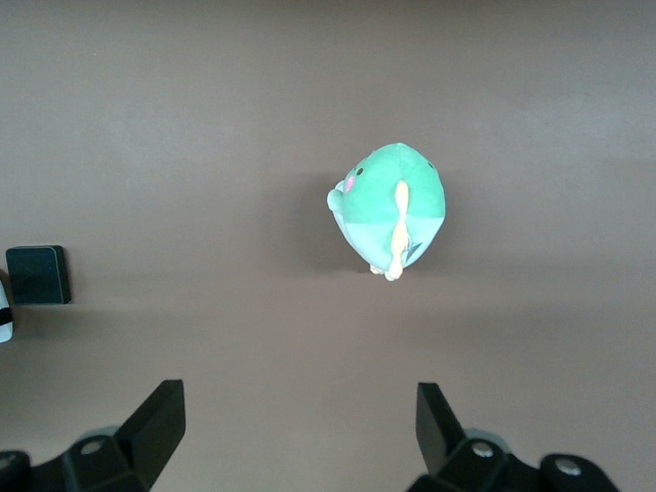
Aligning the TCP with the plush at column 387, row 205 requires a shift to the right.
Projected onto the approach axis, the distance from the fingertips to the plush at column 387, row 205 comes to 21.0 centimeters.
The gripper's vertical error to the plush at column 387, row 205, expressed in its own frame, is 7.4 centimeters up.
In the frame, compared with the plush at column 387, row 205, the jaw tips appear lower.
